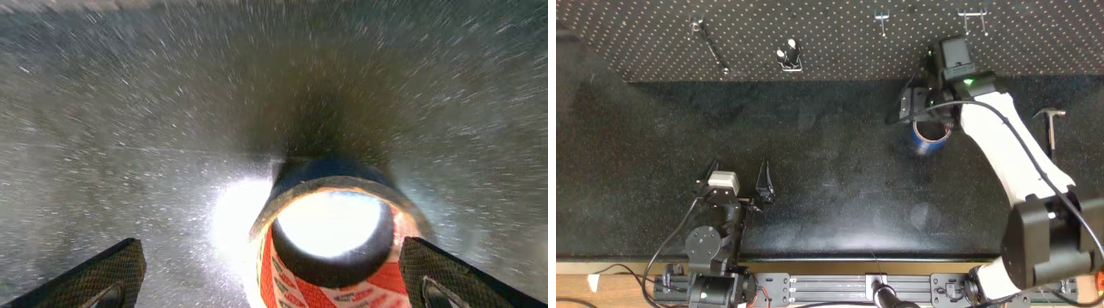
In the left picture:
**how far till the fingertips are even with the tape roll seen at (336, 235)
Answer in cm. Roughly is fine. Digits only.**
6

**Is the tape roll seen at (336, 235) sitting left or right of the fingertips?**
right

